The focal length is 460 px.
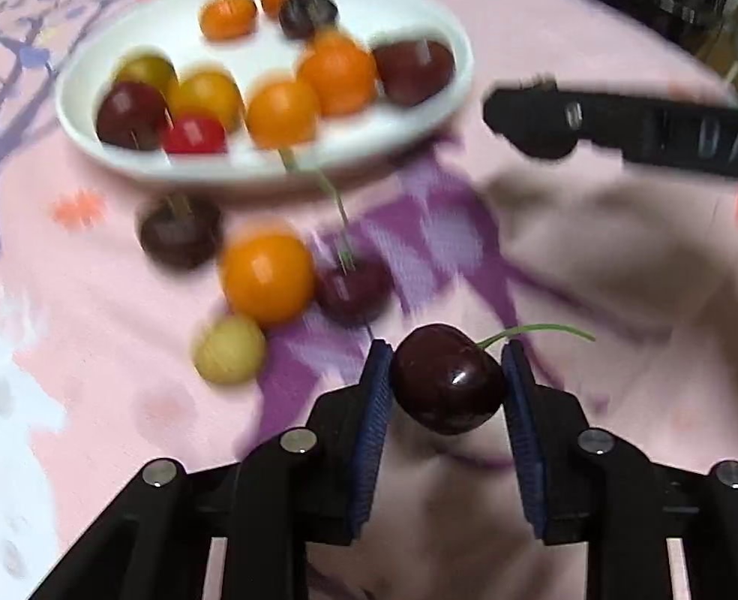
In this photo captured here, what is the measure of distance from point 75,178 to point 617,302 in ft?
0.919

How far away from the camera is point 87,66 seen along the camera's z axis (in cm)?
22.7

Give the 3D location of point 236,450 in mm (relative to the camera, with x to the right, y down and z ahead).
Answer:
(-46, 52, 148)

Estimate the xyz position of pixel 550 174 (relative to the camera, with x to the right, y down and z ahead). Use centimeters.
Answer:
(9.6, -6.6, 22.6)

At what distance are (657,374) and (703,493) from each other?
121 millimetres

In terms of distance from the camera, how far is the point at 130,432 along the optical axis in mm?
147

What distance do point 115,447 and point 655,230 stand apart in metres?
0.266

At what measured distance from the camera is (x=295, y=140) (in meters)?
0.200

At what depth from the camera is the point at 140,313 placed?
172 millimetres

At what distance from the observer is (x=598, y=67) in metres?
0.294

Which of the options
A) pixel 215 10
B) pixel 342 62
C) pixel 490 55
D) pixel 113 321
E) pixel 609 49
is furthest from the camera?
pixel 609 49

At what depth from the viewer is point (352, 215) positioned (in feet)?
0.674

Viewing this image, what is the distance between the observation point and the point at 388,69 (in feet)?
0.702

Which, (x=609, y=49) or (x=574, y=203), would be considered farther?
(x=609, y=49)

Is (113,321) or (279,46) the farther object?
(279,46)

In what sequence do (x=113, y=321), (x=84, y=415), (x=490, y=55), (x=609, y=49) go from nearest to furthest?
(x=84, y=415) < (x=113, y=321) < (x=490, y=55) < (x=609, y=49)

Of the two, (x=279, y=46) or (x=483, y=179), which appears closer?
(x=483, y=179)

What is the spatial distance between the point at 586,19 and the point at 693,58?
0.893 m

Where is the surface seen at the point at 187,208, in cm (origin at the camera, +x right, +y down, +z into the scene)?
(-7.3, -3.4, 17.2)

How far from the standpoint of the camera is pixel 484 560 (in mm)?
128

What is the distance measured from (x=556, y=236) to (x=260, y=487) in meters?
0.181

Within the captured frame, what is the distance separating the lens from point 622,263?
19.6 centimetres

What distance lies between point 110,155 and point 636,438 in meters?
0.240
